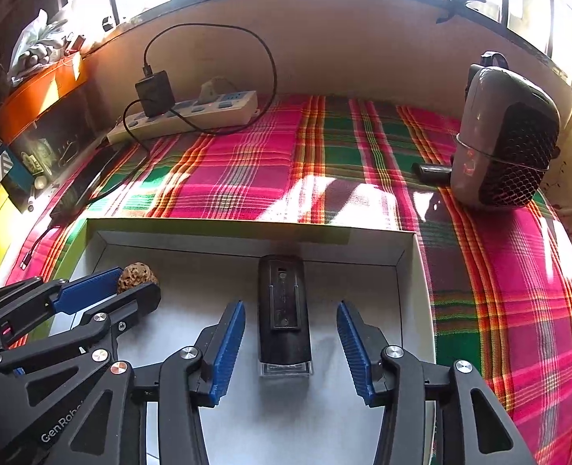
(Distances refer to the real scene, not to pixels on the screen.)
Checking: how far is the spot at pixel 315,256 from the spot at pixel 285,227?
About 2.8 centimeters.
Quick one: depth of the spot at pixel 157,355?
About 11.9 centimeters.
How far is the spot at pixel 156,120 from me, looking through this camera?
About 29.5 centimeters.
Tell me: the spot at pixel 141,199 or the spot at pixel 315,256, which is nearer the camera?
The spot at pixel 315,256.
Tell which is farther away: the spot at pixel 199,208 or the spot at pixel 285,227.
The spot at pixel 199,208.
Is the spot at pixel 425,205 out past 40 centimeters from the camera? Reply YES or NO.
NO.
